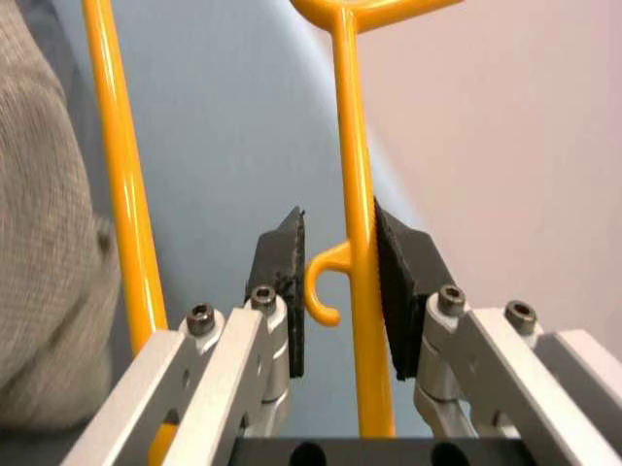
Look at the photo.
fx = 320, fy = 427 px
Input: Estimate how far from the lens the spot at pixel [530, 101] is.
(a) 50.8 cm
(b) 200.2 cm
(c) 100.8 cm
(d) 25.6 cm
Output: (a)
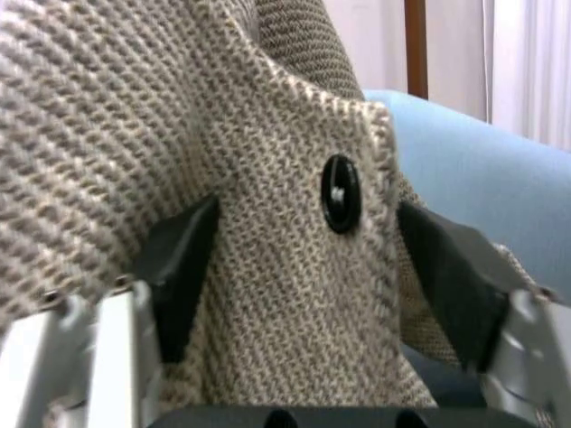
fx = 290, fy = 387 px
Input: Estimate how far from the lens the spot at pixel [542, 213] is.
(a) 42.4 cm
(b) 91.5 cm
Output: (a)
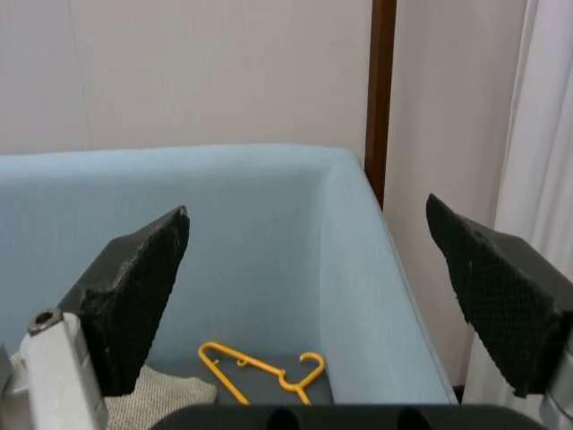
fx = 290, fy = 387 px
Input: Estimate how far from the lens the spot at pixel [162, 388] is.
(a) 22.5 cm
(b) 77.9 cm
(c) 34.0 cm
(d) 51.5 cm
Output: (d)
